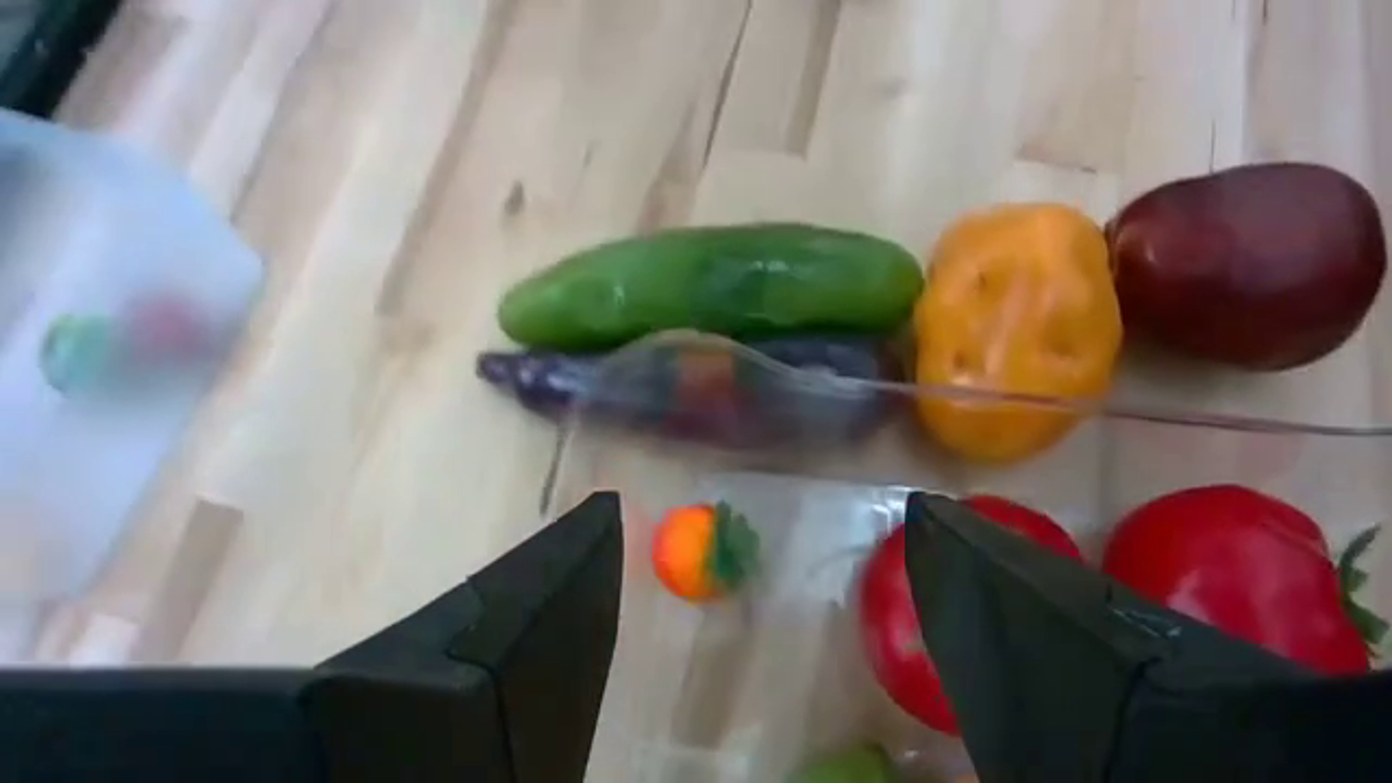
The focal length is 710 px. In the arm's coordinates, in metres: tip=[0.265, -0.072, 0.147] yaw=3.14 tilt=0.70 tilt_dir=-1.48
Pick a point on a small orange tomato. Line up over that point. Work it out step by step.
Small orange tomato: at (701, 551)
Spot straight below the gripper: (767, 596)
Error right in the picture ~ -0.021 m
Error up in the picture ~ 0.013 m
Picture right, in the arm's axes = (cos(yaw), sin(yaw)) = (cos(3.14), sin(3.14)) = (-1.000, 0.002)
Picture up, in the arm's axes = (-sin(yaw), cos(yaw)) = (-0.002, -1.000)
Move = error right * picture right + error up * picture up = -0.021 * (-1.000, 0.002) + 0.013 * (-0.002, -1.000) = (0.021, -0.013) m
Goal = tip + move = (0.265, -0.072) + (0.021, -0.013) = (0.286, -0.085) m
Length of the move = sqrt(0.021**2 + (-0.013)**2) = 0.025 m
Lined up already (within 0.02 m)? 0.025 >= 0.02, so no
